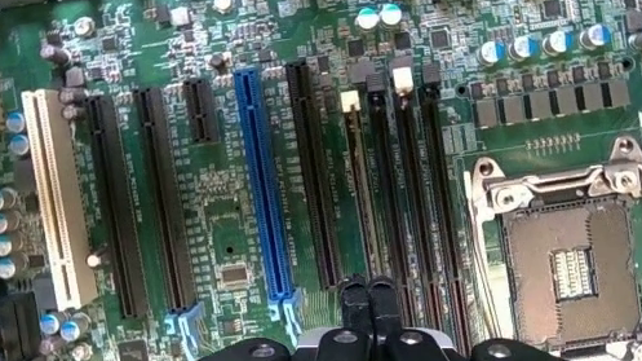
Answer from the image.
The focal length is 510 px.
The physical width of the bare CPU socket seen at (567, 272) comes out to 0.047 meters.
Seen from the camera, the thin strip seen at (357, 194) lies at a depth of 0.203 meters.
